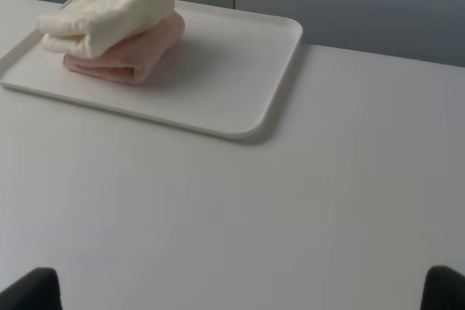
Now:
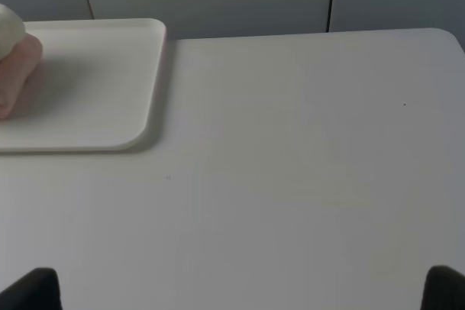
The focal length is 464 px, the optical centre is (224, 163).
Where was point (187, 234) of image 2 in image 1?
[278, 235]
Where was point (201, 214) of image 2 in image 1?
[295, 220]
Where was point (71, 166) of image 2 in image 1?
[185, 142]
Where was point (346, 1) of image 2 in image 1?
out of view
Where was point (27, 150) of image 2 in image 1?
[151, 117]
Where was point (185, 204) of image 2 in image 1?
[282, 206]
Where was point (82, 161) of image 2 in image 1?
[195, 140]
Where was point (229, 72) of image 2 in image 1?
[357, 87]
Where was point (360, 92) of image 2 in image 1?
out of view
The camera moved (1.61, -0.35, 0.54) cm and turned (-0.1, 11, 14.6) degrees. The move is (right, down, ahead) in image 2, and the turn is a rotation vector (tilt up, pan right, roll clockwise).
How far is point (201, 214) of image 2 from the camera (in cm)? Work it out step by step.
In image 1: (295, 220)
Lens distortion: small
Corrected for the turn = (295, 220) rotated by (0.1, -11, -14.6) degrees = (218, 210)
Shift in x = 218 - 201 = 17 px
Pixels from centre = 218 - 224 = -6 px
Depth = (focal length * move right - pixels from centre * move ahead) / shift = (464 * 1.61 - (-6) * 0.54) / 17 = (747.04 - (-3.24)) / 17 = 750.28 / 17 = 44.1 cm
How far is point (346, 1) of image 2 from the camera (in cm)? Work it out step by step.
In image 1: out of view, so can't triangulate
Depth by eye ~ 68.9 cm
